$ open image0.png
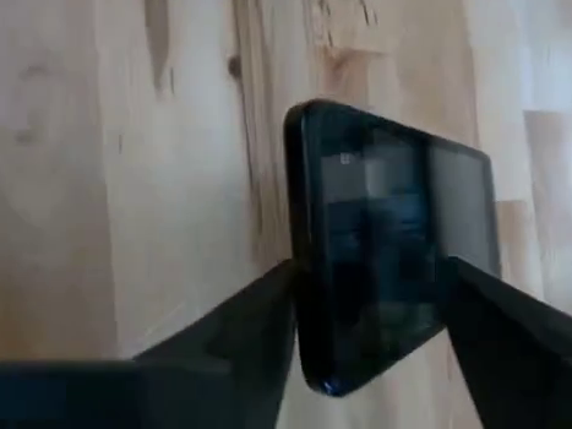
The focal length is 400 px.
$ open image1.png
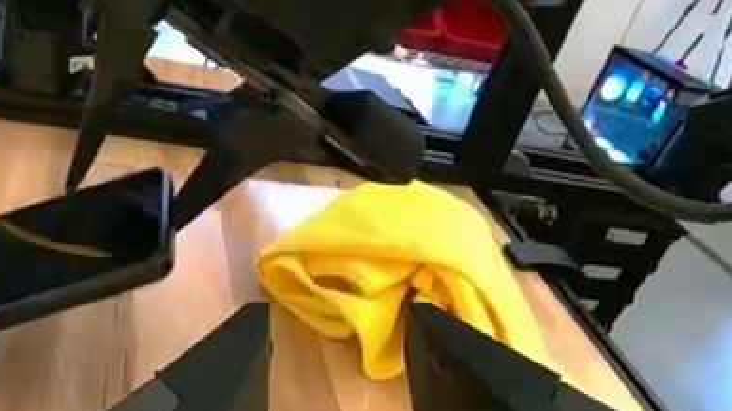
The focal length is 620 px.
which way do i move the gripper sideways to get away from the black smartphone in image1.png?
Right

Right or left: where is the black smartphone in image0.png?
Right

